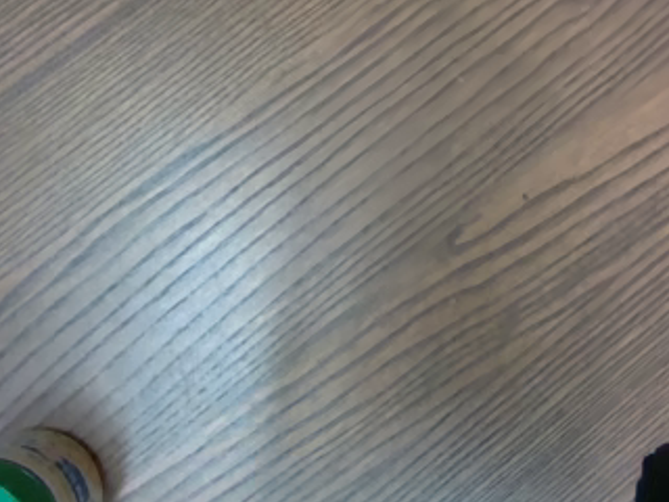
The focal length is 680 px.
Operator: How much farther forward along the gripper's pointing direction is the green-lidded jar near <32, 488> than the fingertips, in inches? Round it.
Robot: Something like 5in.
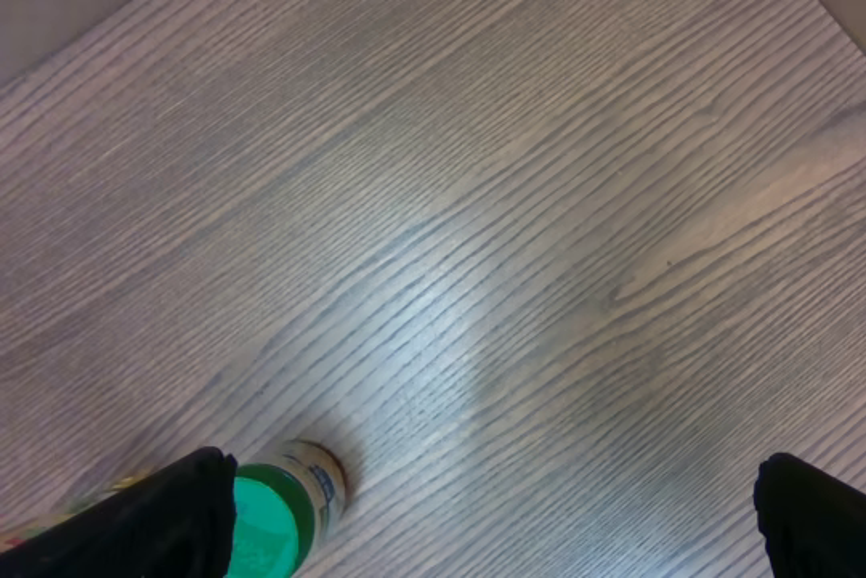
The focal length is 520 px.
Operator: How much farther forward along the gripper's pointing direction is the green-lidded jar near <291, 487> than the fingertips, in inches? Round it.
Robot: Something like 5in.
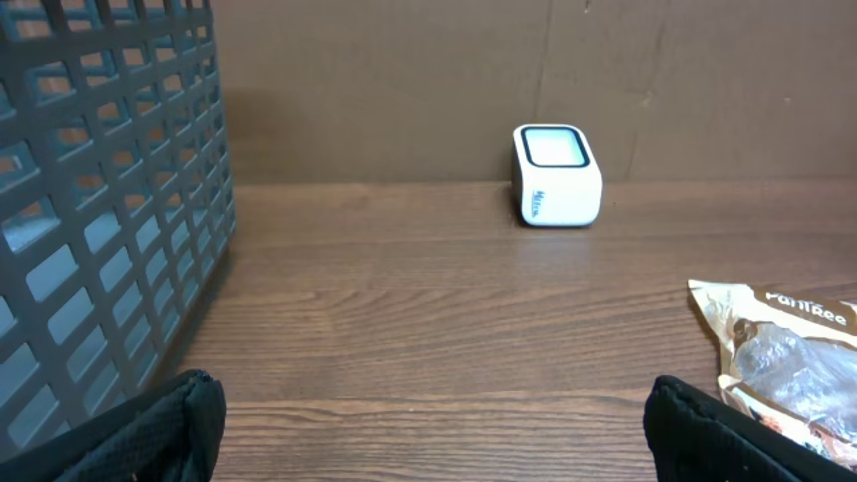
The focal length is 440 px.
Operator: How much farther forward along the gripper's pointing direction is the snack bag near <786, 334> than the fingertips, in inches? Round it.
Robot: Something like 6in.
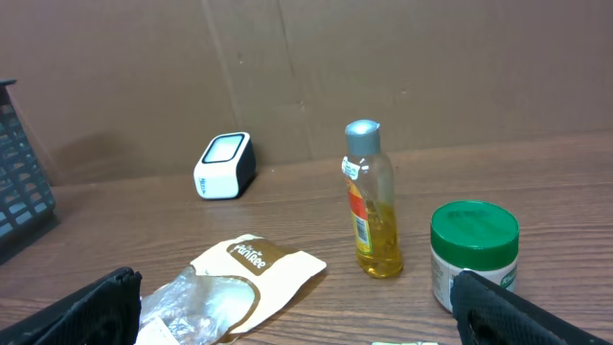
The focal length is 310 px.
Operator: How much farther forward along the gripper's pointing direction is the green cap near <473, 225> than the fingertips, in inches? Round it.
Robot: Something like 6in.
